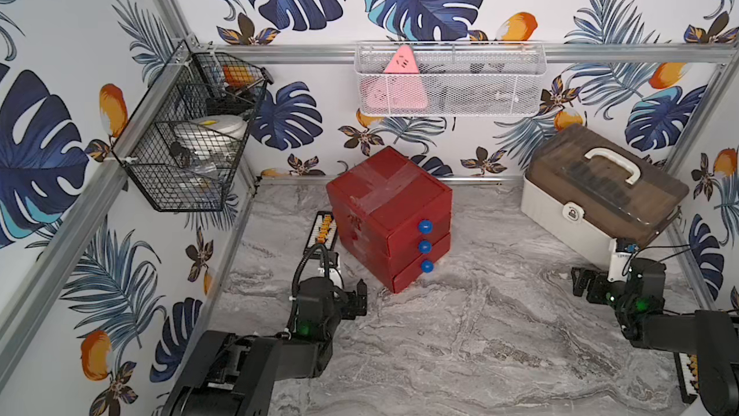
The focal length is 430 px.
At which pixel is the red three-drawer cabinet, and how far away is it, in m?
(394, 218), 0.870 m
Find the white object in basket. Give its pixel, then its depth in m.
(216, 137), 0.815 m
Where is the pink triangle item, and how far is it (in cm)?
(395, 89), 89.5 cm
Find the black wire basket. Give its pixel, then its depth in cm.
(183, 146), 83.5 cm
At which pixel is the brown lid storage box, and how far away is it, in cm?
(577, 182), 95.2 cm
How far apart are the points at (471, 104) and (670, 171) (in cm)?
65.1
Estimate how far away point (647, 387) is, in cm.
87.1
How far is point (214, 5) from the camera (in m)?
0.881
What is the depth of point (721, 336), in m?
0.510
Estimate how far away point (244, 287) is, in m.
1.019
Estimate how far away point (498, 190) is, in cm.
122.3
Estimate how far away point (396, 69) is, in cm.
90.7
